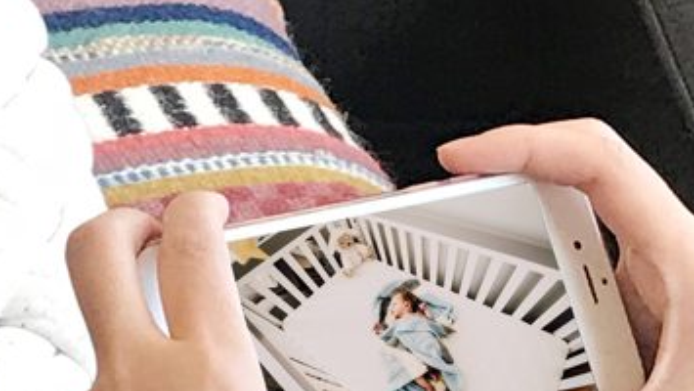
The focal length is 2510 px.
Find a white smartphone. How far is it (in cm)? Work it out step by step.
Location: (431, 321)
Endpoints: (161, 325), (622, 309)
Apparent size = √((622 - 161)² + (325 - 309)²) = 461 px
Physical size ≈ 13.2 cm
Distance from the camera = focal length × physical size / apparent size = 2510 × 13.2 / 461 = 71.9 cm
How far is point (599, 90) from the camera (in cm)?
93.7
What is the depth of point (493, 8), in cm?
104.4
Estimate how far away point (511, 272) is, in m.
0.729
